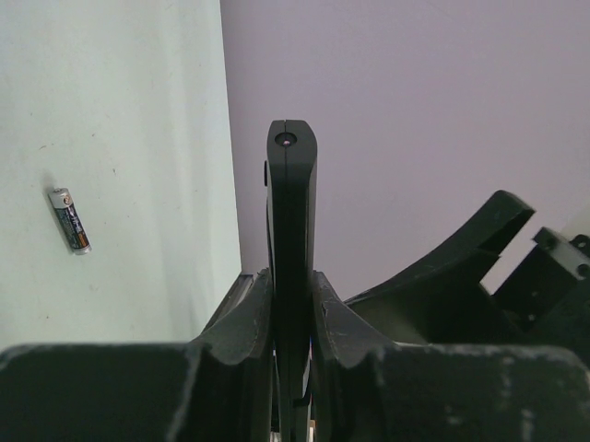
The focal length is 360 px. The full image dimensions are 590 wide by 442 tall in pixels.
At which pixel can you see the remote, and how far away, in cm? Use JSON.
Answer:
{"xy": [291, 203], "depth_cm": 9.1}

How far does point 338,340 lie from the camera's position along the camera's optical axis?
0.08 m

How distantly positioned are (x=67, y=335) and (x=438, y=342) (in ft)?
0.73

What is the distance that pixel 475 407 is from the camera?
31 mm

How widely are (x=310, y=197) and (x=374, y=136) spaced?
622 mm

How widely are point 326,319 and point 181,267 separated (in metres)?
0.33

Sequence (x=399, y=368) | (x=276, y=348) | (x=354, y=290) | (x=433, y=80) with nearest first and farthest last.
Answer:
(x=399, y=368)
(x=276, y=348)
(x=433, y=80)
(x=354, y=290)

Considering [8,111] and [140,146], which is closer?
[8,111]

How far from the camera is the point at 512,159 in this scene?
2.185 feet

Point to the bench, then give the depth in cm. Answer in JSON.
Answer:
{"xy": [129, 101], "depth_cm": 29.3}

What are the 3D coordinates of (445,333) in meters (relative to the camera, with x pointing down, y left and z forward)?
(0.064, -0.086, 0.210)

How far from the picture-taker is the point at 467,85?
64.4 centimetres

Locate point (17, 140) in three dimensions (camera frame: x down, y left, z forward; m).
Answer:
(-0.043, 0.144, 0.182)

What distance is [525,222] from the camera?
0.585 feet

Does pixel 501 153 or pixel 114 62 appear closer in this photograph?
pixel 114 62

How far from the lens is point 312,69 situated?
25.97 inches

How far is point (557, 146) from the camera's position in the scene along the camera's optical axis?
65.5 cm

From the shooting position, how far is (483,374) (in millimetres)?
32

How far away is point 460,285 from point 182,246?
0.30 m
